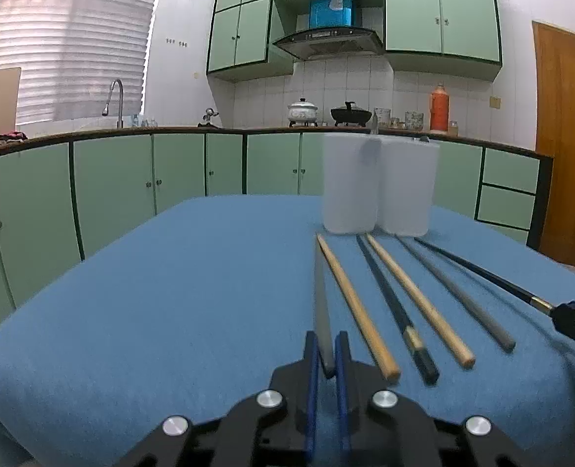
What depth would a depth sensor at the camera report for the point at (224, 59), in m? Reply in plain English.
The depth at the point at (224, 59) is 2.351 m.
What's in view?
Thin sticks, white containers, a table, cupboards, a tap, pots and a range hood.
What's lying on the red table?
The table is blue, not red, and several thin sticks are lying on it.
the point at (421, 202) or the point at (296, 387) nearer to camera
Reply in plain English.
Of the point at (421, 202) and the point at (296, 387), the camera is closer to the point at (296, 387).
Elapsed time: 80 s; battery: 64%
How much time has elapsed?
80 seconds have elapsed.
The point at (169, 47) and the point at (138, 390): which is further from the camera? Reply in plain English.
Depth comparison of the point at (169, 47) and the point at (138, 390): the farther is the point at (169, 47).
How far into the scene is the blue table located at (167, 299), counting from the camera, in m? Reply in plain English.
The camera is separated from the blue table located at (167, 299) by 0.207 m.
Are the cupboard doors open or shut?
Shut
